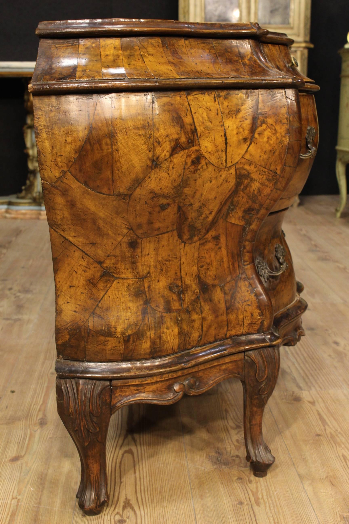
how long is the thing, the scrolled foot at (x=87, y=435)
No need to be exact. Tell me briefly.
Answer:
Looks like 0.2 m.
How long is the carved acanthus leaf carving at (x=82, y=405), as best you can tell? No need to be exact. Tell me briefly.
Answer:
Probably 0.1 m.
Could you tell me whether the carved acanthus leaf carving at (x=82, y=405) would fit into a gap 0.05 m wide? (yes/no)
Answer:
no
